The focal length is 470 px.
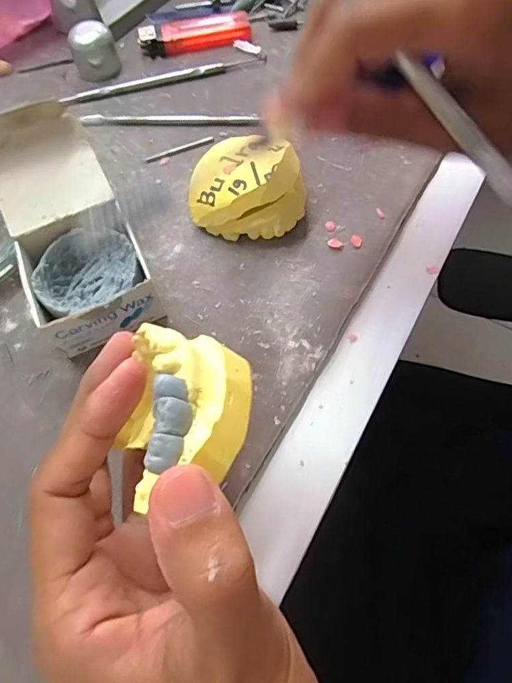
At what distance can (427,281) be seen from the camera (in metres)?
0.251

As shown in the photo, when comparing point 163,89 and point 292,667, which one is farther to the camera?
point 163,89

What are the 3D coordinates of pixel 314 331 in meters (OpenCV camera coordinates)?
(0.029, -0.005, 0.238)

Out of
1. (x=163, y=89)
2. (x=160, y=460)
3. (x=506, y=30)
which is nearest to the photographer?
(x=160, y=460)

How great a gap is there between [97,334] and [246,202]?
0.098 m

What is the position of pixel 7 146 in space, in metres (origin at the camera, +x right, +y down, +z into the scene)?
(-0.123, -0.096, 0.228)

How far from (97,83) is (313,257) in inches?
8.15

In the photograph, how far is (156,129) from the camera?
0.983 feet

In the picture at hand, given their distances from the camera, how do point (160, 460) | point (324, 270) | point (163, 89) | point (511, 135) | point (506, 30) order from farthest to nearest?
point (163, 89), point (324, 270), point (511, 135), point (506, 30), point (160, 460)

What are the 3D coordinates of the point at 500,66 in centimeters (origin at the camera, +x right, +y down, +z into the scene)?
(8.7, -9.7, 16.6)

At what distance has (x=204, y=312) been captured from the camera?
0.243 meters

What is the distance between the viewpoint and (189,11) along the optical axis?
1.142ft

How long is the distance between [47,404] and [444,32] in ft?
0.729

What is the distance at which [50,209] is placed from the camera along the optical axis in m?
0.229

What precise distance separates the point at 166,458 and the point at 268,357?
11.4cm

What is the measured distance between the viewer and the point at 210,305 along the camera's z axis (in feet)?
0.803

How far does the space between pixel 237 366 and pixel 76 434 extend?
5.1 cm

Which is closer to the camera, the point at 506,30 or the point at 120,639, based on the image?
the point at 120,639

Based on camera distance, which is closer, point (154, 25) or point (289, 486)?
point (289, 486)

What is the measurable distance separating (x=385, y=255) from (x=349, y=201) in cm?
4.0

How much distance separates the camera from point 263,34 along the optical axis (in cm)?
33.3

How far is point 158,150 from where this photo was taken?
0.962 ft

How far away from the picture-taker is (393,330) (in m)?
0.241
